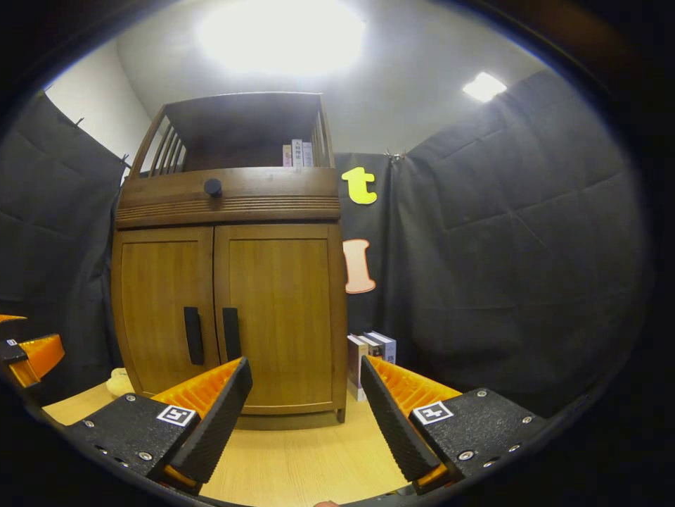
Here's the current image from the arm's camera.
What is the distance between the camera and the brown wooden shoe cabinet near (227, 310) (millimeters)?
381 mm.

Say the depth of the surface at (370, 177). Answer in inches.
54.4 in.

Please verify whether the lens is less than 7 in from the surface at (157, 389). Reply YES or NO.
NO.

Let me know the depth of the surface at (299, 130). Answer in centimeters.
77.7 cm.

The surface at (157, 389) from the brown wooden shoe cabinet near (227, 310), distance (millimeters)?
336 mm.

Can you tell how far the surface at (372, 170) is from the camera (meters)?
1.407 m.

